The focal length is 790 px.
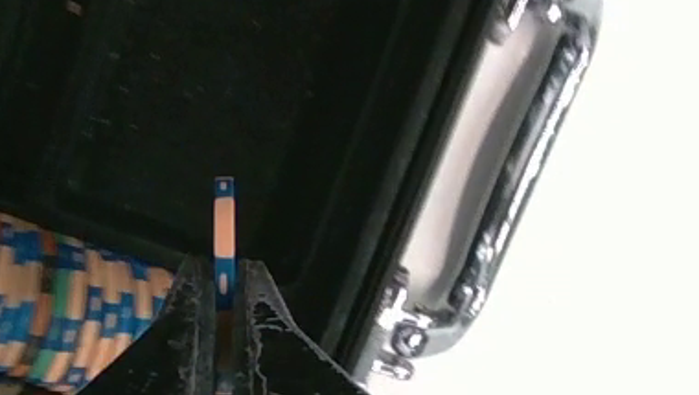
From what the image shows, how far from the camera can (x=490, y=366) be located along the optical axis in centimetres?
24.4

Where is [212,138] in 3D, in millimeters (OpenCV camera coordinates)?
(-38, -16, 215)

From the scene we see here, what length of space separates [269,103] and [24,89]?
0.220 feet

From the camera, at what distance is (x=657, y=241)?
240 mm

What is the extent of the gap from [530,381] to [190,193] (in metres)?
0.116

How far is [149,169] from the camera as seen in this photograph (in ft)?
0.705

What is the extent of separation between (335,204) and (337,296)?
2.4 cm

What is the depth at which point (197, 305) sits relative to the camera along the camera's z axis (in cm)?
11.2

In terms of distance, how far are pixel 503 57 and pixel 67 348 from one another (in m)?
0.139

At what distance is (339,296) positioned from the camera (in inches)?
7.61

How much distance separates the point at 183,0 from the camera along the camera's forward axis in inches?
8.12

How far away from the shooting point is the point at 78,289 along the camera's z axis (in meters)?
0.186

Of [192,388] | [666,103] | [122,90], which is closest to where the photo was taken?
[192,388]

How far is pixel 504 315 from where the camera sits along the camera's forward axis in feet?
0.790

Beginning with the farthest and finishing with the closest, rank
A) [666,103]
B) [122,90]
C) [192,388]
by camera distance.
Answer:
[666,103] → [122,90] → [192,388]

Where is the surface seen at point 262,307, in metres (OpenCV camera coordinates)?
(-0.013, 0.016, 0.114)

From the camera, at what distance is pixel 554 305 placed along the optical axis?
0.793ft

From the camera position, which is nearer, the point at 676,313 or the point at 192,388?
the point at 192,388

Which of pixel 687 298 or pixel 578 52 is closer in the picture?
pixel 578 52

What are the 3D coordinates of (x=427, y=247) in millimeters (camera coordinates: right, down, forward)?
(21, 14, 234)

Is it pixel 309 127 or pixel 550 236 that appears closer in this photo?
pixel 309 127

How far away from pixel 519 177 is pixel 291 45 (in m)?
0.072

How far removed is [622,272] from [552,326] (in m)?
0.025
